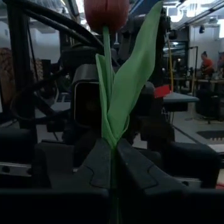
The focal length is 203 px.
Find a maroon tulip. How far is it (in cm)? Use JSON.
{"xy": [106, 12], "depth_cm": 13.3}
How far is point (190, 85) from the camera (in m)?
4.725
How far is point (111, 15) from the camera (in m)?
0.135
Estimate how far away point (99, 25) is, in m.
0.139
